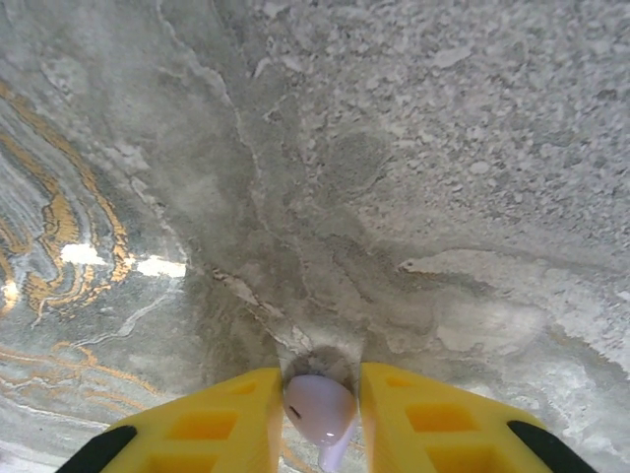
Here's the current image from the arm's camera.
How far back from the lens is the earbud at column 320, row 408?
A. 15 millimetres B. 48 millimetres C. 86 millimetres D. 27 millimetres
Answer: C
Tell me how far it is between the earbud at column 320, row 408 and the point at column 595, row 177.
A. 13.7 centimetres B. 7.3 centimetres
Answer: B
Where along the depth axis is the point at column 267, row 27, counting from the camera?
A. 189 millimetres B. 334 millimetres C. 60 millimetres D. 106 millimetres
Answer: C
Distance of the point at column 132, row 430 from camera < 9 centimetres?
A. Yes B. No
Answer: A
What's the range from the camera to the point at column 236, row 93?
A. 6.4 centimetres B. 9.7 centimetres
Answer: A
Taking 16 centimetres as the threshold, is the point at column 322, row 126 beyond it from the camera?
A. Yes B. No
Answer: B
